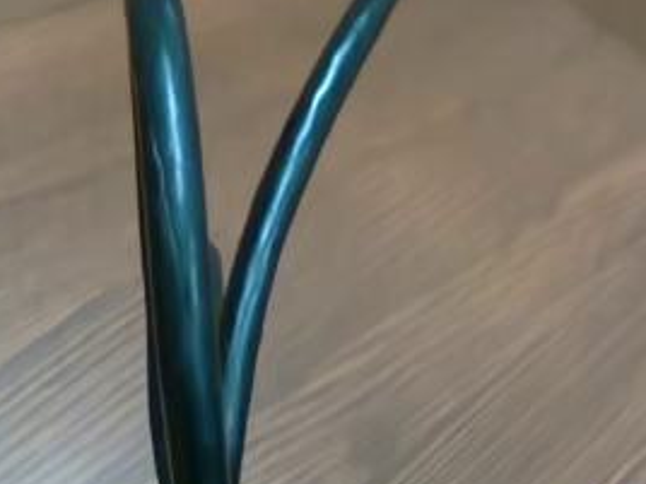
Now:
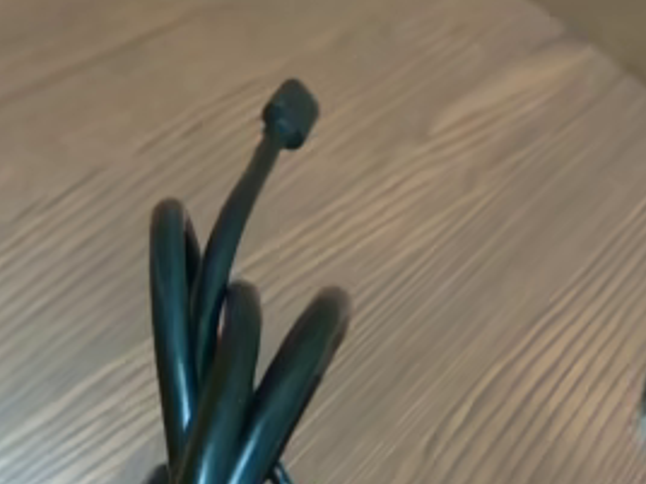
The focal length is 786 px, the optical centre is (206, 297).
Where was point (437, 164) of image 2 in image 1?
[566, 242]
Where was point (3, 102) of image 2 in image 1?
[130, 161]
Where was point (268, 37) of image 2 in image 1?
[393, 104]
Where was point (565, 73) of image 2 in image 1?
out of view
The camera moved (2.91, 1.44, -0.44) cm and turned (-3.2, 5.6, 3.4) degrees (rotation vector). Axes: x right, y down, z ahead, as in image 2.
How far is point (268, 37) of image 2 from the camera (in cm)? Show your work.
In image 1: (393, 104)
Lens distortion: small
Without the rotation = (393, 104) rotated by (3.2, -5.6, -3.4) degrees = (303, 52)
Disparity in x = 303 − 268 = 35 px
Pixels from centre = 303 − 206 = 97 px
Depth = (focal length × move right − pixels from centre × move ahead) / disparity = (786 × 2.91 − 97 × (-0.44)) / 35 = (2287.26 − (-42.68)) / 35 = 2329.94 / 35 = 66.6 cm
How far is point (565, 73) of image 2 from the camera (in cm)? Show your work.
In image 1: out of view, so can't triangulate
Estimated depth ≈ 73.1 cm
